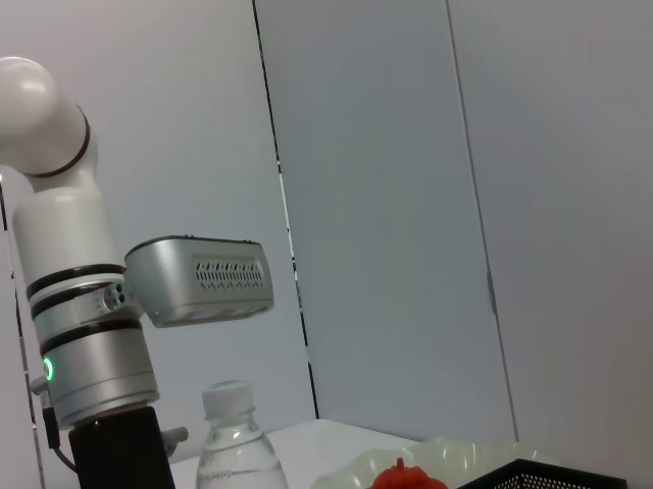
> How far does the camera sit from pixel <597, 22> in centimetres?
53.4
> Straight-line distance, pixel <214, 396> to pixel <597, 22> in centimetres?
44.1
> Now determine: pixel <467, 361> or pixel <214, 396>, which is farther from the camera?
pixel <467, 361>
> So how far away from us is pixel <533, 377> in this picture in centimetres?
63.6
> For this image, is pixel <41, 433> less than 100 centimetres away from the camera? (yes/no)
yes
> From the camera, how far is pixel <296, 95> in centimetres?
94.2
> camera to pixel <53, 236> distance pls
Give it in centimetres.
35.0
